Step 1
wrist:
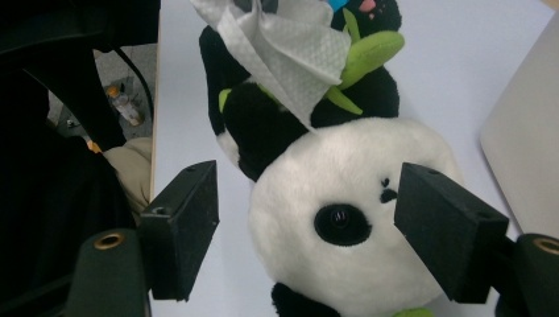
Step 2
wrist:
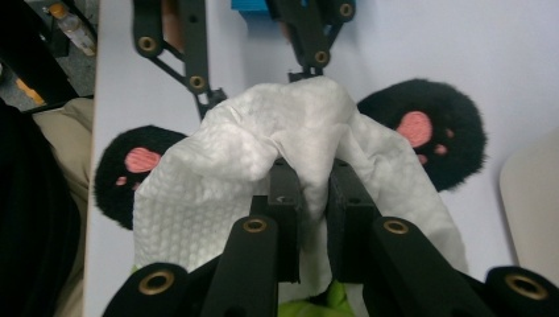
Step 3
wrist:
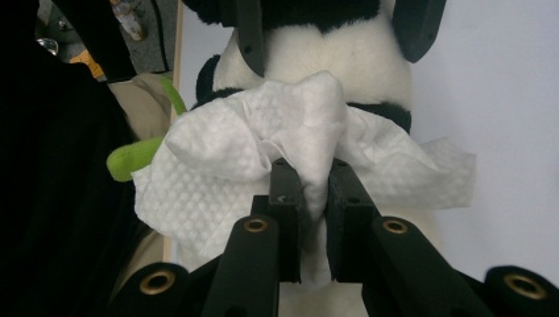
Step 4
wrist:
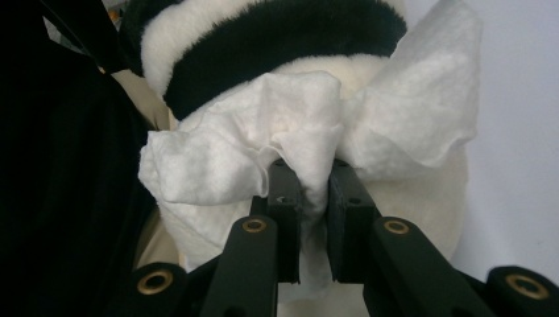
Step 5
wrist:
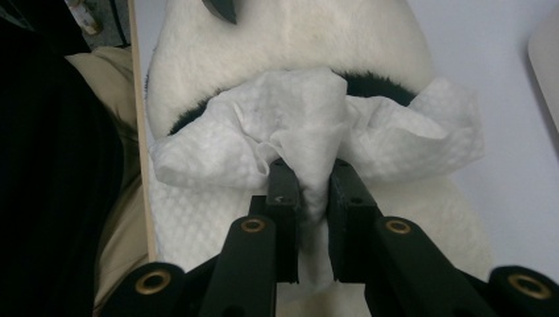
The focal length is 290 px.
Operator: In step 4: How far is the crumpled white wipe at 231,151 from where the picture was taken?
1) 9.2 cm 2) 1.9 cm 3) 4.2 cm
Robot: 1
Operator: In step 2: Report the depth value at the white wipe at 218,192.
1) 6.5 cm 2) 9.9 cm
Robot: 2
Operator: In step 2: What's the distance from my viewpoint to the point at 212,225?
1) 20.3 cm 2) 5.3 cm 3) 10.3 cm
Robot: 3
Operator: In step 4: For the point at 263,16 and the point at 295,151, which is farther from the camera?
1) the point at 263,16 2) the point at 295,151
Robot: 1
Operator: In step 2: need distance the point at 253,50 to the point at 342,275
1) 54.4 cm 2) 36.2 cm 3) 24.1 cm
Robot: 3
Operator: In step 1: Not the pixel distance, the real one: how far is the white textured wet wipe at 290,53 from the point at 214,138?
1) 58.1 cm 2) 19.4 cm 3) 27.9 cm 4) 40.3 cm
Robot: 2
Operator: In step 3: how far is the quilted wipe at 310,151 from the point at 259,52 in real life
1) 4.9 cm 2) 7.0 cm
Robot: 1
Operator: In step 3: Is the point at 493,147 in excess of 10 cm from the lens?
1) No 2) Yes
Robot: 2
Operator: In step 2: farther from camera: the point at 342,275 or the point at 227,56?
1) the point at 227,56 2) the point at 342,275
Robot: 1
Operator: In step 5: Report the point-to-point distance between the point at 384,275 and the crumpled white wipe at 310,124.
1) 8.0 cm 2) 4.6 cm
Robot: 2
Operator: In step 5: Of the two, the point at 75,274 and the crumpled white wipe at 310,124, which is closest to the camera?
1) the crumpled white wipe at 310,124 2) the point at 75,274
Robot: 1
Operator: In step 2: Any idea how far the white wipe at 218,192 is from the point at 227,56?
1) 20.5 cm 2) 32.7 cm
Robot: 1
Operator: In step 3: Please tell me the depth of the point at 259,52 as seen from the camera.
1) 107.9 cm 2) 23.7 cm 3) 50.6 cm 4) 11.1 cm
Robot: 4
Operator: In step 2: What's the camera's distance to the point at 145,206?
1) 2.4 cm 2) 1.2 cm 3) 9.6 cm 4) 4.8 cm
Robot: 3
